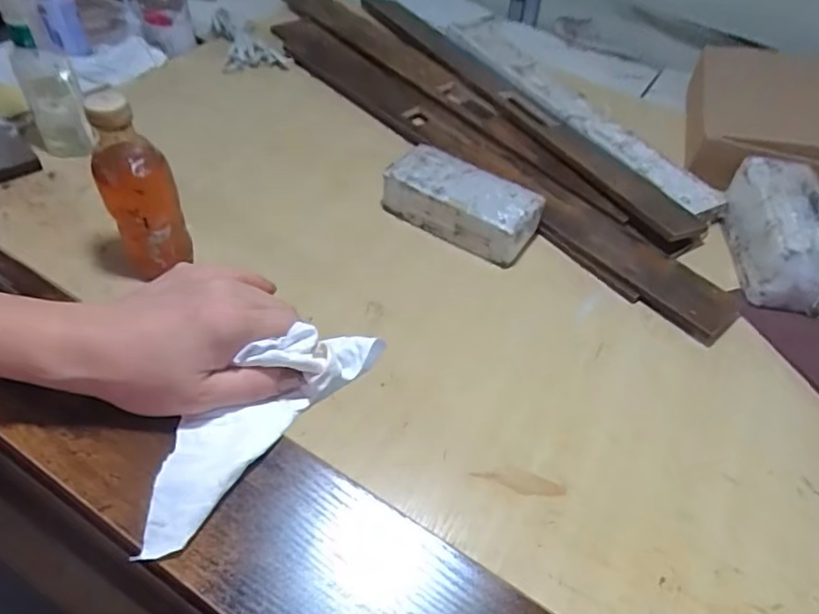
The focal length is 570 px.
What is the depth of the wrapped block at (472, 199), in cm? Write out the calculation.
Edge pixels: (385, 169), (533, 237)
Actual size ≈ 22.2 cm
Size in the image = √((533 − 385)² + (237 − 169)²) = 163 px
Distance from the camera = focal length × actual size ÷ size in the image = 570 × 22.2 ÷ 163 = 77.6 cm
